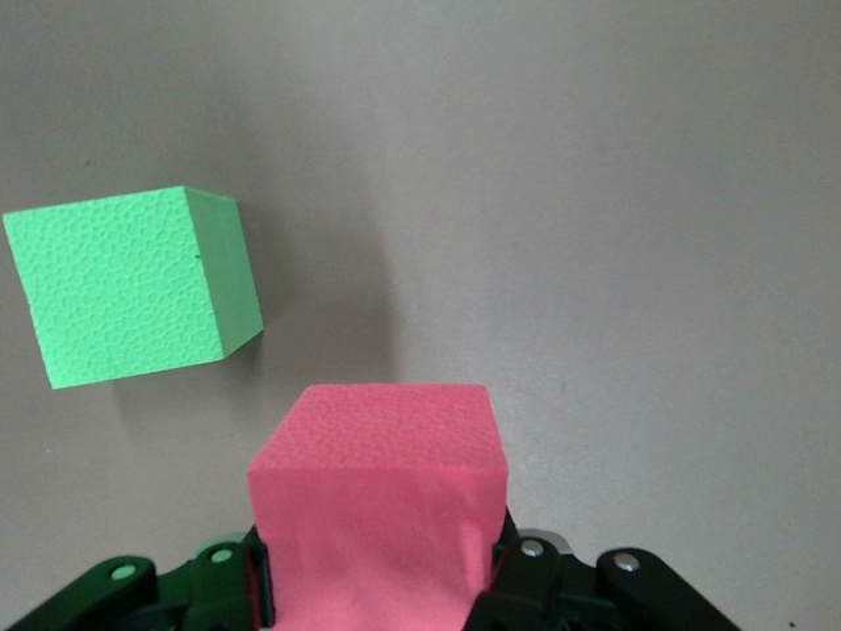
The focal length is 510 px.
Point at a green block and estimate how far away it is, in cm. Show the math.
Location: (133, 283)
Edge pixels: (119, 196), (151, 372)
Size in the image = sqrt((151 - 119)**2 + (372 - 196)**2) = 179 px
Physical size ~ 6.0 cm
Depth = focal length * physical size / size in the image = 510 * 6.0 / 179 = 17.1 cm
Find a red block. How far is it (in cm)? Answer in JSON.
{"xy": [379, 493], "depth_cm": 11.7}
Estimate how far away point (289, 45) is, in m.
0.22
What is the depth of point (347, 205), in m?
0.23
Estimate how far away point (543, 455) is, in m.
0.26
